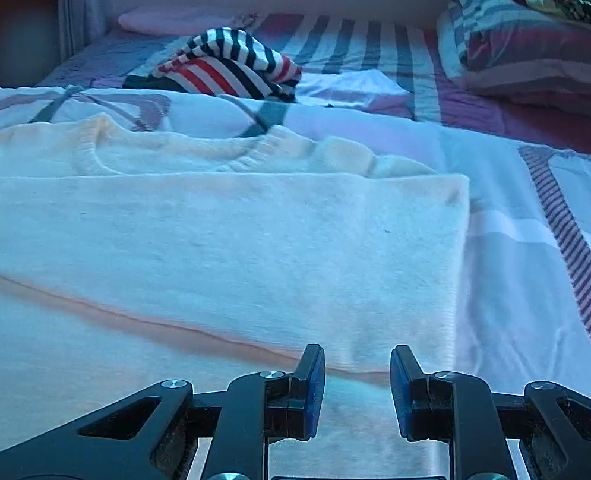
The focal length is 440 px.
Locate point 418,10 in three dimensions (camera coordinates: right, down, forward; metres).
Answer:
(0.470, -0.935, 1.571)

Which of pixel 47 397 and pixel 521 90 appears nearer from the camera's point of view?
pixel 47 397

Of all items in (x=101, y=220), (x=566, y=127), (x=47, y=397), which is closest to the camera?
(x=47, y=397)

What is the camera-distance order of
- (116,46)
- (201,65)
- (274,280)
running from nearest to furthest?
(274,280) → (201,65) → (116,46)

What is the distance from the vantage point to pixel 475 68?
1089mm

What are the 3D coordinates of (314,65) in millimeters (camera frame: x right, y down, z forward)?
(45, -499, 1203)

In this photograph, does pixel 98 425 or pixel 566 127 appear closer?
pixel 98 425

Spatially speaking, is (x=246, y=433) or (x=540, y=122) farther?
(x=540, y=122)

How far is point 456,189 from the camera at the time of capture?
0.911ft

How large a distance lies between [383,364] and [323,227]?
0.303 ft

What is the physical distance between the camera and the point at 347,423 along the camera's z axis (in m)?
0.164

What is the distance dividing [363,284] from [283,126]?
0.584 feet

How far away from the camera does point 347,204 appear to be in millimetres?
264

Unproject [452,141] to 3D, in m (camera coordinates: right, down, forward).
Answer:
(0.129, -0.084, 0.348)

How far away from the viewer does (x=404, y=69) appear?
1196 mm

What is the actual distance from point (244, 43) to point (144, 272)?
75.1cm

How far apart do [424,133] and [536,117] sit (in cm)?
87.4

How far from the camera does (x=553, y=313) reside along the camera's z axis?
0.692 feet

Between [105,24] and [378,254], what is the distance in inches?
80.25

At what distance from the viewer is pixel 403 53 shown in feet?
4.323

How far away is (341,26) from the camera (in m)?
1.532

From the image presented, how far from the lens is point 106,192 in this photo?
276 mm

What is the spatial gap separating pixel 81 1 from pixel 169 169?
72.76 inches
